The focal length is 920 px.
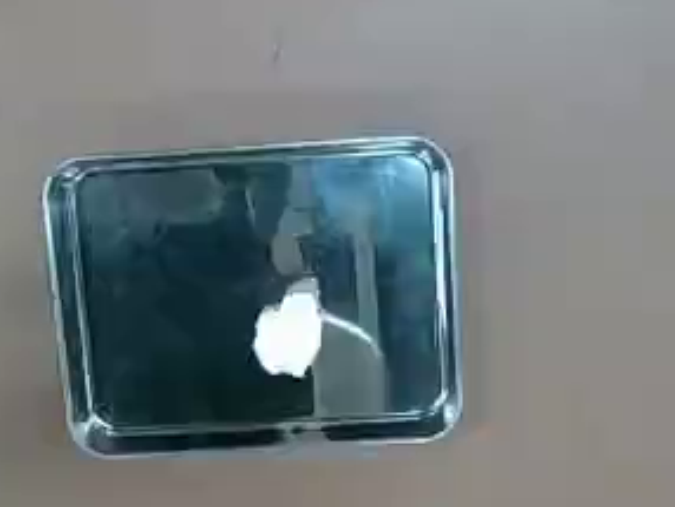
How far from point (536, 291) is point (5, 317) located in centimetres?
36.0

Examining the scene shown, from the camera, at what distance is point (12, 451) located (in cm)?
63.8

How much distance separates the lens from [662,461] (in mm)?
630

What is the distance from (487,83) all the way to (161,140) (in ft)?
0.708

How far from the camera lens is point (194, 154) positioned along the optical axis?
59.7cm

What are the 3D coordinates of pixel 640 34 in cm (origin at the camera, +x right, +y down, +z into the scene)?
(19.5, -14.1, 58.2)

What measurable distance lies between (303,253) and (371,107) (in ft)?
0.348

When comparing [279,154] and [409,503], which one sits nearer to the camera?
[279,154]

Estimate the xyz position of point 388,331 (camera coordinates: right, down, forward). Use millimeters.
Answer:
(34, 52, 614)

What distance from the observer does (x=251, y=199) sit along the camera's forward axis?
1.969ft

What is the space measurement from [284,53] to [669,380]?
13.36 inches

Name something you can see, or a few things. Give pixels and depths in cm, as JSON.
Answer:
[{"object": "crumpled white scrap", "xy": [289, 333], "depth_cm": 61.6}]

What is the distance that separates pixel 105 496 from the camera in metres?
0.642

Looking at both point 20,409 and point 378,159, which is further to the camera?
point 20,409

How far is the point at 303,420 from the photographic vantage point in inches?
24.63

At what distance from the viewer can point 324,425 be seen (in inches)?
24.63

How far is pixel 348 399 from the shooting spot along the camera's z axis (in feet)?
2.041

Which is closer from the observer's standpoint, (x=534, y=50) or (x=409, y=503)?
(x=534, y=50)
